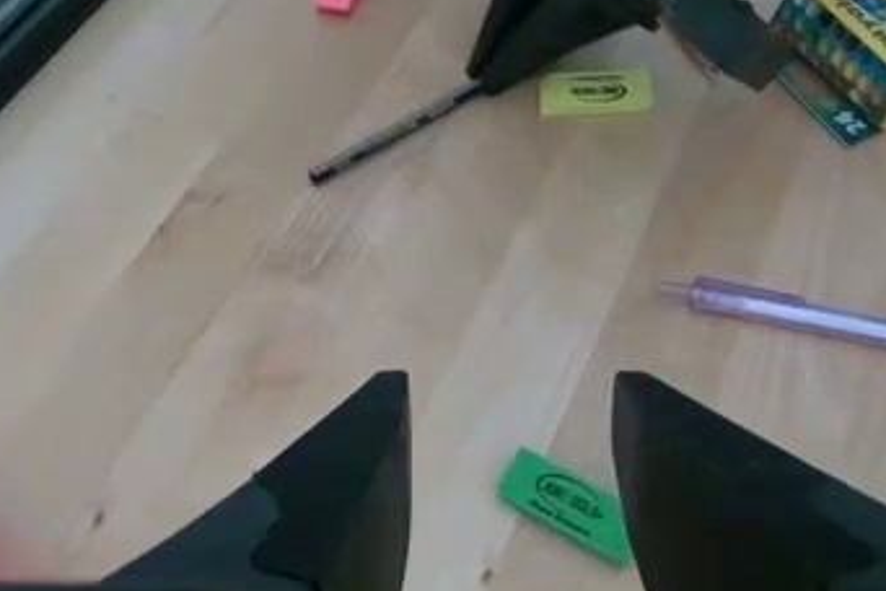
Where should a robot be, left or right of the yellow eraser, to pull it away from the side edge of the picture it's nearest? left
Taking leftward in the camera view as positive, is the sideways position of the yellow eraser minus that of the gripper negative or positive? negative
